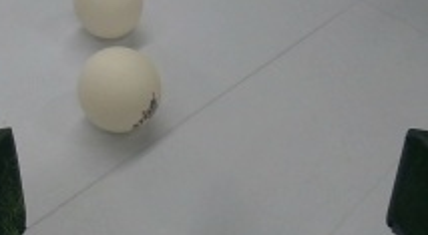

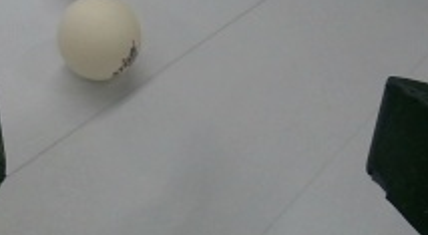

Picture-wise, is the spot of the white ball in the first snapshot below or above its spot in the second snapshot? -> below
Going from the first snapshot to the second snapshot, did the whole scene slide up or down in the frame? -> up
